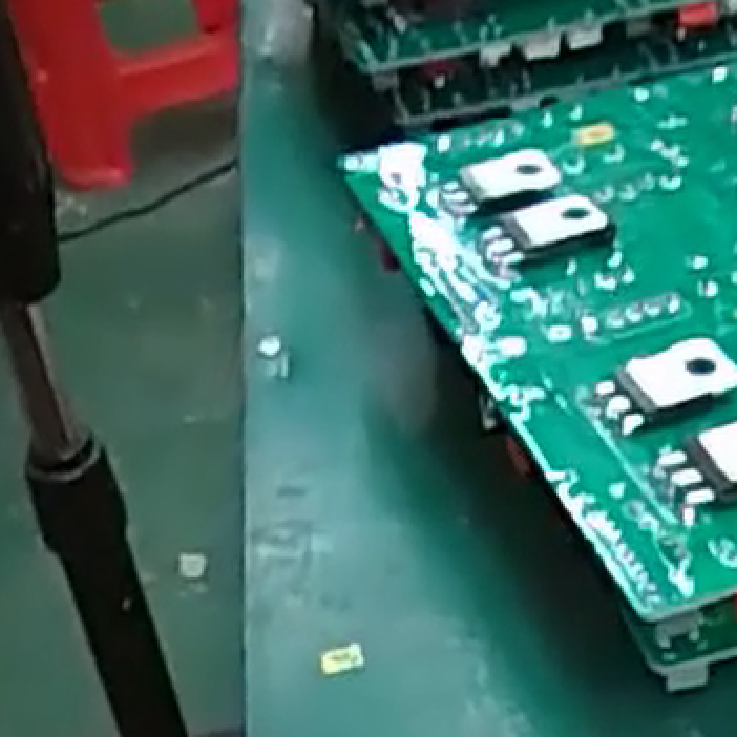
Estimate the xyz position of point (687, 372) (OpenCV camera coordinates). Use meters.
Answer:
(0.058, 0.001, 0.297)

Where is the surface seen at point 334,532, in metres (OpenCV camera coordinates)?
(-0.007, 0.035, 0.352)

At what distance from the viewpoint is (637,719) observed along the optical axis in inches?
11.64

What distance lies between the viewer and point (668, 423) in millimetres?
290

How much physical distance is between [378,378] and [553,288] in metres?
0.084

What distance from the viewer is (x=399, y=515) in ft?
1.178

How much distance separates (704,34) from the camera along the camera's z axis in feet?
1.527

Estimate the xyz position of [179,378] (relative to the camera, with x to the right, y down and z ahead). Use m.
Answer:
(-0.198, 0.011, 1.765)

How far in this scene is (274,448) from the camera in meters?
0.374

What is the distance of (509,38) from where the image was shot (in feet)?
1.464

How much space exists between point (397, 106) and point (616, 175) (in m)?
0.106

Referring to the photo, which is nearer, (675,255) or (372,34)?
(675,255)

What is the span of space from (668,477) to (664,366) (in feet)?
0.087

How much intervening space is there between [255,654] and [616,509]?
0.275ft

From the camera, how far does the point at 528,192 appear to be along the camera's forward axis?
0.359 m

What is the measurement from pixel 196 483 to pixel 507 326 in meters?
1.484

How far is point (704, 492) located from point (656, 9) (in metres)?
0.221

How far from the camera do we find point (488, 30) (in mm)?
449

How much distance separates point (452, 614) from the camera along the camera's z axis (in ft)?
1.074
